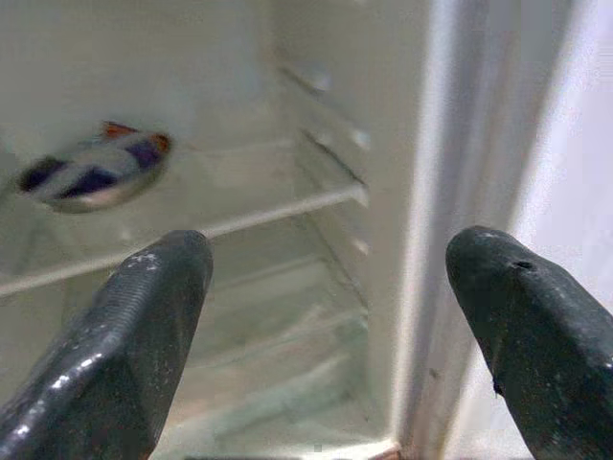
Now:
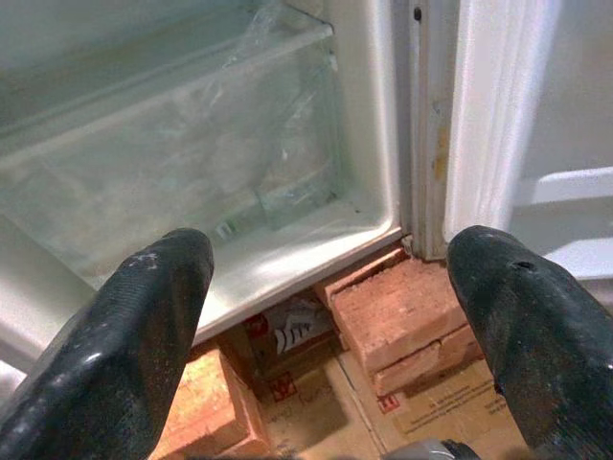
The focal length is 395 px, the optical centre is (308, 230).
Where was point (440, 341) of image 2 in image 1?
out of view
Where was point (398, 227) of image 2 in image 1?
[398, 442]
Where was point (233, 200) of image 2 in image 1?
[264, 405]
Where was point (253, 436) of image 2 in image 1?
out of view
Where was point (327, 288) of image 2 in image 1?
out of view
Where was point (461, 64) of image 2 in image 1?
[459, 416]
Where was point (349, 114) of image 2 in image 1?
[370, 359]
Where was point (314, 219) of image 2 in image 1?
[328, 418]
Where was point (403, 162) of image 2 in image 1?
[409, 419]
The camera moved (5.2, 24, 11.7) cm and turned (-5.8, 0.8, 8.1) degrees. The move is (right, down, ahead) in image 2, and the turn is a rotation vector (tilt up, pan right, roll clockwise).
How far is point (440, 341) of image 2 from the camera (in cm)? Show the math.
Same point in image 1: out of view, so can't triangulate
Depth ~ 50.6 cm
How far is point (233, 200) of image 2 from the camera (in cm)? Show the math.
Same point in image 1: (264, 405)
Lens distortion: small
Corrected for the turn = (264, 405) rotated by (5.8, -0.8, -8.1) degrees = (282, 364)
Disparity in y = 364 - 200 = 164 px
Pixels from centre = 364 - 230 = 134 px
Depth = (focal length * move down - pixels from centre * move ahead) / disparity = (395 * 24 - 134 * 11.7) / 164 = (9480 - 1567.8) / 164 = 7912.2 / 164 = 48.2 cm
